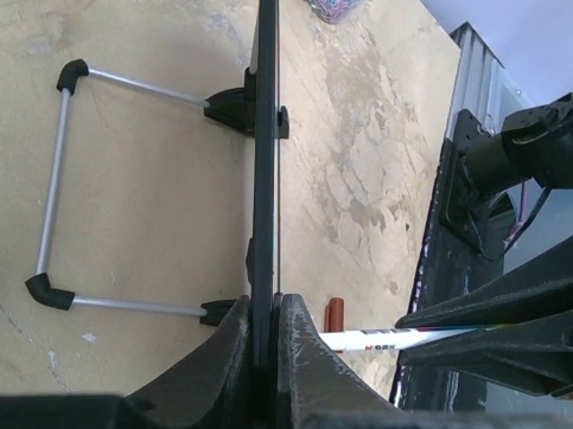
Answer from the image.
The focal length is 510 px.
**Can you estimate how far the point at (409, 142) is from the point at (312, 344)? (Unit: centimetres) Leave out the unit.**
48.7

**Is the point at (548, 205) nearer the camera than the point at (34, 270), or is it the reverse?**
point at (34, 270)

**Give me the depth of the point at (479, 69). (Unit: centimetres) Leave out the unit.**
74.0

**Is the point at (526, 44) nearer the camera than the point at (312, 344), or is it the reverse?**
point at (312, 344)

**What distance is the point at (409, 142) from the camera at? (Unit: centimetres) Leave out the unit.**
55.9

**Give me the range from the camera to the point at (11, 165). (Unit: centimetres) Leave out the unit.**
28.9

